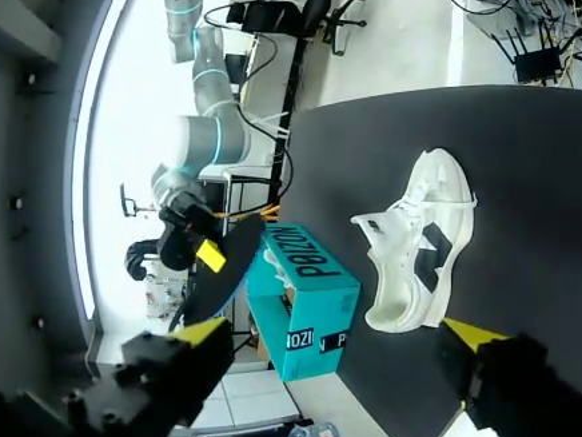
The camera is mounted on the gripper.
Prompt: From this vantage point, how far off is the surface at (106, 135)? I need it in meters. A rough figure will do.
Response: 2.68 meters

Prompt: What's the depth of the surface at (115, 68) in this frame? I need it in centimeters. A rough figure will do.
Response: 249 centimeters

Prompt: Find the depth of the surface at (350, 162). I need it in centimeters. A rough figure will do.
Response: 68 centimeters

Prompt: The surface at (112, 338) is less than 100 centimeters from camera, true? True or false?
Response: false

